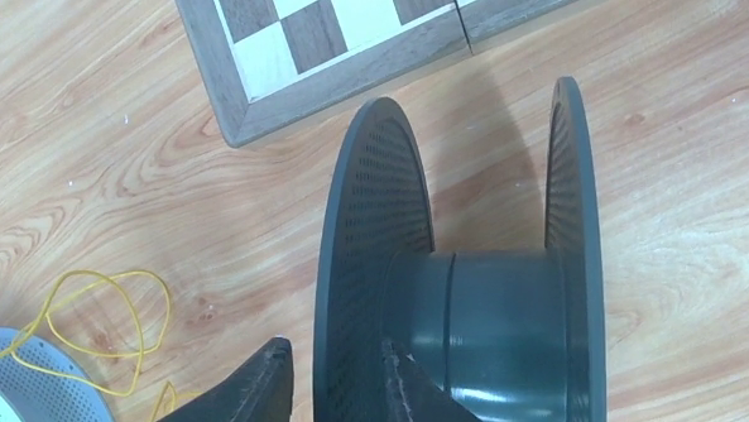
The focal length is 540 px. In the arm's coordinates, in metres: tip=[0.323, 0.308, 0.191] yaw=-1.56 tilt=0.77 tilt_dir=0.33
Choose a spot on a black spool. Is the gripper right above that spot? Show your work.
Black spool: pixel (495, 315)
Going straight down, the gripper lands at: (328, 353)
Offset right in the image ≈ 0.042 m
Offset up in the image ≈ 0.005 m
Image right, in the arm's axes = (cos(yaw), sin(yaw)) = (cos(-1.56), sin(-1.56)) = (0.011, -1.000)
Image up, in the arm's axes = (-sin(yaw), cos(yaw)) = (1.000, 0.011)
Move = offset right × image right + offset up × image up = 0.042 × (0.011, -1.000) + 0.005 × (1.000, 0.011) = (0.005, -0.042) m
New position = tip + move = (0.323, 0.308) + (0.005, -0.042) = (0.328, 0.266) m
Distance to move = √(0.005² + (-0.042)²) = 0.042 m
Lined up (within 0.02 m)? 0.042 ≥ 0.02, so no
